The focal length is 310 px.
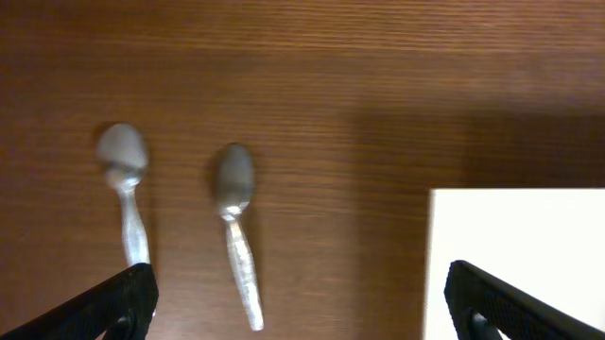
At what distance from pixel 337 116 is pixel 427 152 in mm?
60

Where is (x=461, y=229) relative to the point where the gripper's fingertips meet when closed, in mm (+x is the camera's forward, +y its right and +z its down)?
(55, 79, -5)

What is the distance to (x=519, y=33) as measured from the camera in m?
0.173

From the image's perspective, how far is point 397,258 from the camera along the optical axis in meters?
0.200

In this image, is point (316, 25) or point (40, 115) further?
point (40, 115)

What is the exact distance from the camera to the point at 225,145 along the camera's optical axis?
19.7 centimetres

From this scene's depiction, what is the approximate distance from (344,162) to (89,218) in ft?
0.594

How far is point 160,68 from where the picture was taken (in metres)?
0.191

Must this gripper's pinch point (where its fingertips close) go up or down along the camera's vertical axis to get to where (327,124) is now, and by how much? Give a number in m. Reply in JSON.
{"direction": "up", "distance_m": 0.062}

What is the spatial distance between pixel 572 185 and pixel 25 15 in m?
0.355

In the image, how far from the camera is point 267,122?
192mm

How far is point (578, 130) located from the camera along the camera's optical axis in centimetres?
17.9

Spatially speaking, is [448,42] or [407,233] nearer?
[448,42]

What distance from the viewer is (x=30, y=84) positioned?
0.655ft

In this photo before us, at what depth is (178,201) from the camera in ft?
0.674

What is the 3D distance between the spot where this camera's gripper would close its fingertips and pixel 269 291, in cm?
12.8

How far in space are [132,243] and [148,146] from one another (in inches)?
2.73

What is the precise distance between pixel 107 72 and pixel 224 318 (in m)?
0.184

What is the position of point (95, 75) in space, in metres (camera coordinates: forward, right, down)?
(0.195, -0.133, -0.062)

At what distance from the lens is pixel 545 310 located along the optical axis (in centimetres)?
6.3

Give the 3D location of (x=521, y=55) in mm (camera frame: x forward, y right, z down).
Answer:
(175, 125, -67)

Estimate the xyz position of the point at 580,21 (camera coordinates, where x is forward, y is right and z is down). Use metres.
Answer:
(0.170, 0.154, -0.083)

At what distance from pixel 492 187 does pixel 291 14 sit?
0.527ft

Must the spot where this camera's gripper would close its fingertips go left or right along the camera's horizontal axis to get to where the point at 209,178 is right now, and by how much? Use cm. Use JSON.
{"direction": "left", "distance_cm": 6.1}
